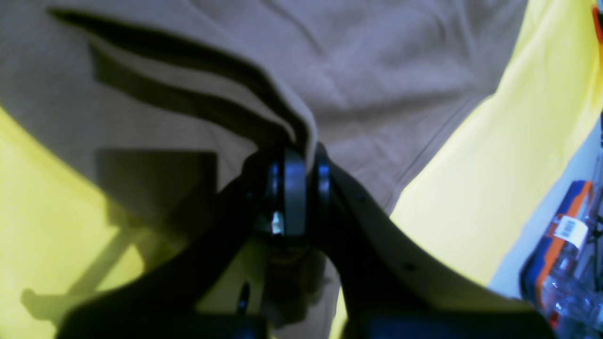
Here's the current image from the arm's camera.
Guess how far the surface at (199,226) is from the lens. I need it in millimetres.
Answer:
117 mm
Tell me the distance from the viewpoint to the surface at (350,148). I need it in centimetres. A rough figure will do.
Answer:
16 cm
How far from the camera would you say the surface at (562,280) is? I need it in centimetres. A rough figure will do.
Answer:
35 cm
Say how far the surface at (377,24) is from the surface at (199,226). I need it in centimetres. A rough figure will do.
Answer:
15 cm
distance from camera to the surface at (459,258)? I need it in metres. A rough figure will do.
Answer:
0.27 m
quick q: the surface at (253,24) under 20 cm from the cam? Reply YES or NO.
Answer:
YES
